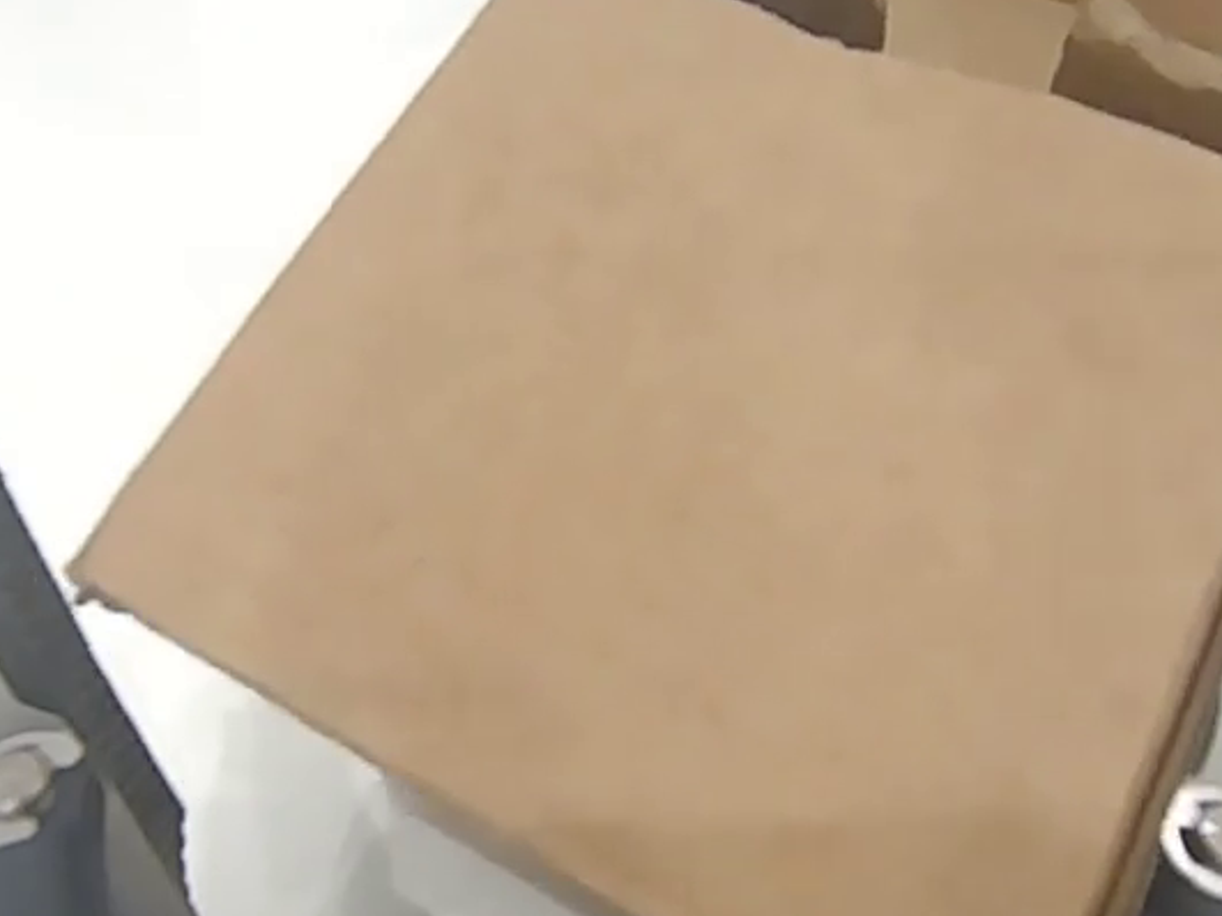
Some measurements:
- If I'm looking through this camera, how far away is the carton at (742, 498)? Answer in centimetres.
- Maybe 9.0 cm.
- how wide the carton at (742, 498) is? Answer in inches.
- 3.4 in wide.
